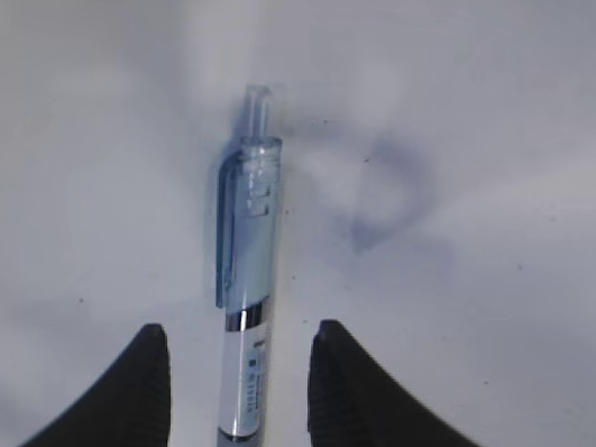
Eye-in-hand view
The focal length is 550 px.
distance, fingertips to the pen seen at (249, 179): 40 mm
